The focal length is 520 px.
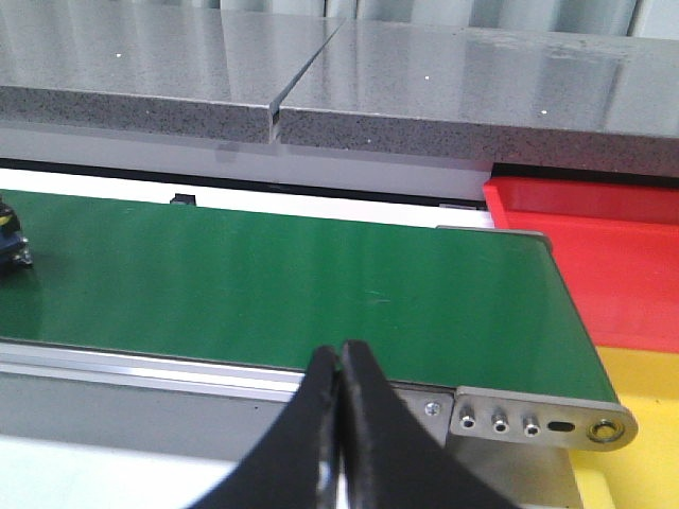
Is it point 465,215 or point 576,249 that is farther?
point 465,215

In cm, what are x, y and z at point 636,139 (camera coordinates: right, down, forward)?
(27.1, -9.3, 47.7)

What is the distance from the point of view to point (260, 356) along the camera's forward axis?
0.252 metres

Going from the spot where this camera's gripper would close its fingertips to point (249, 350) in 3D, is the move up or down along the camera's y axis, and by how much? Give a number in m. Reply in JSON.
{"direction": "down", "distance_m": 0.021}

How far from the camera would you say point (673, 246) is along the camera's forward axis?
495 mm

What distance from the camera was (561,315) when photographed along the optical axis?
29.0 centimetres

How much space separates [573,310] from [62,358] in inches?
10.61

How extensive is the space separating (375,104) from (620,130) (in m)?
0.229

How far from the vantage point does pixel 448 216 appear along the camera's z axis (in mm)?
529

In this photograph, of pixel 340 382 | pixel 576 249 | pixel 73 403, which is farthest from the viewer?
pixel 576 249

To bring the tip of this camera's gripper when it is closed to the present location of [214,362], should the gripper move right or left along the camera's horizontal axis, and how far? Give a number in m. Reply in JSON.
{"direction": "left", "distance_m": 0.061}

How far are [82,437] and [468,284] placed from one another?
0.759 ft

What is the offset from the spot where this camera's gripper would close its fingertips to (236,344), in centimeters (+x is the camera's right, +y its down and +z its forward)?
(-5.3, 1.9, 14.3)

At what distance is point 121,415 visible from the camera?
27.1 cm

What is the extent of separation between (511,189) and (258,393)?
0.369 m

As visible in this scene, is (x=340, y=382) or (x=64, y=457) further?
(x=64, y=457)

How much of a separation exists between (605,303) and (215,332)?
30.9cm

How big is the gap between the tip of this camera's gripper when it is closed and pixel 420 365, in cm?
14.2

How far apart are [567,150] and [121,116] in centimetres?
43.4

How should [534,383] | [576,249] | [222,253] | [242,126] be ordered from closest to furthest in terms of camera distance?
[534,383]
[222,253]
[576,249]
[242,126]

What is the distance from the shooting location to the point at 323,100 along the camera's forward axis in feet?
1.744

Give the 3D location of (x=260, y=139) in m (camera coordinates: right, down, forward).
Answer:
(-0.075, -0.103, 0.521)

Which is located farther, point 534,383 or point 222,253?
point 222,253

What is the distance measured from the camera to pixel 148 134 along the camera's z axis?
0.546 m

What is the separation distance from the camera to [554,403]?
0.233 metres

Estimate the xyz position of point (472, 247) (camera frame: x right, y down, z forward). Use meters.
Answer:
(0.090, 0.004, 0.346)

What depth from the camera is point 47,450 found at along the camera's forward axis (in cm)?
28.5
